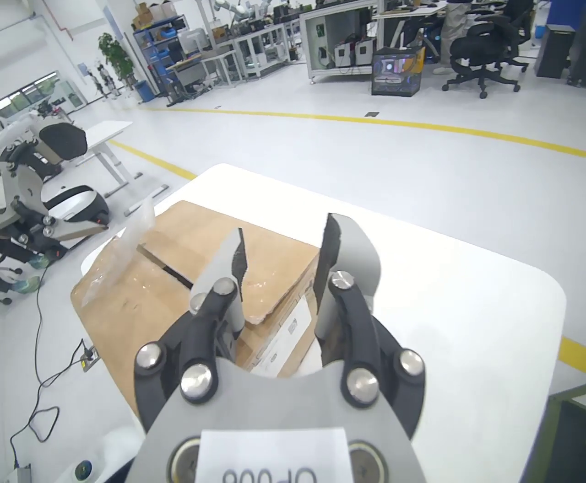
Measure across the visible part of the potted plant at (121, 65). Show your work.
Actual size ≈ 117.4 cm
Endpoints: (100, 36), (135, 83)
Apparent size = √((135 - 100)² + (83 - 36)²) = 59 px
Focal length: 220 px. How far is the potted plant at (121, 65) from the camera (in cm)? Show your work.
Distance from the camera = focal length · actual size / apparent size = 220 · 117.4 / 59 = 437.8 cm
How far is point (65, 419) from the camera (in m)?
0.906
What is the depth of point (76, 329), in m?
1.241
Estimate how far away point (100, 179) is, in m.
2.646
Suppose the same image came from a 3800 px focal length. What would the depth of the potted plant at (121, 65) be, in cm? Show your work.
Distance from the camera = focal length · actual size / apparent size = 3800 · 117.4 / 59 = 7561.4 cm
